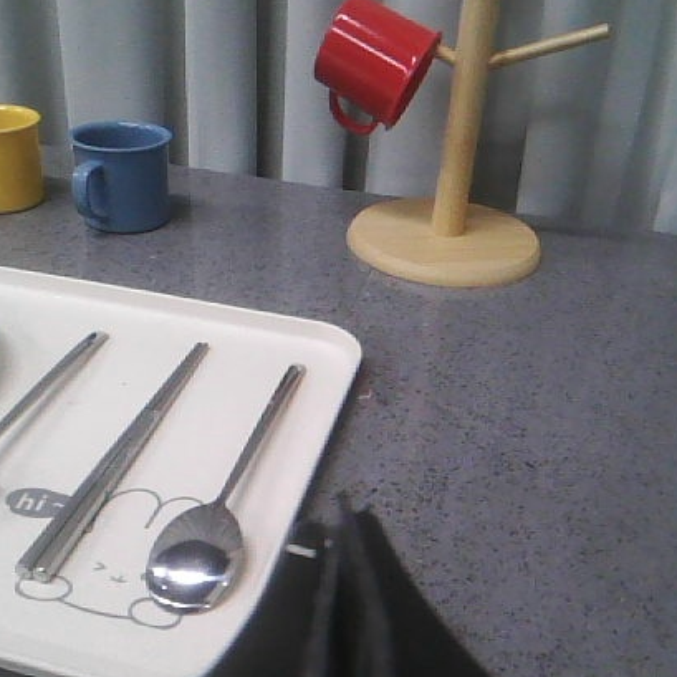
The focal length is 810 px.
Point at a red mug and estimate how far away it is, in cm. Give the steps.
Pixel: (374, 53)
Edges: (340, 123), (395, 13)
Size in the image = sqrt((395 - 340)^2 + (123 - 13)^2) = 123 px
Physical size: about 8.9 cm
Distance = focal length * physical size / size in the image = 810 * 8.9 / 123 = 58.6 cm
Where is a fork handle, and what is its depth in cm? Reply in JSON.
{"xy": [91, 340], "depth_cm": 47.5}
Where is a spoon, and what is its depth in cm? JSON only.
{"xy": [199, 552], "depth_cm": 32.8}
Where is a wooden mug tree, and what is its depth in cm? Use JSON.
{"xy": [446, 240], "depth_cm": 61.6}
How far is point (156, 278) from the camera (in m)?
0.56
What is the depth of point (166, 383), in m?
0.44
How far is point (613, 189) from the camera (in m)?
0.70
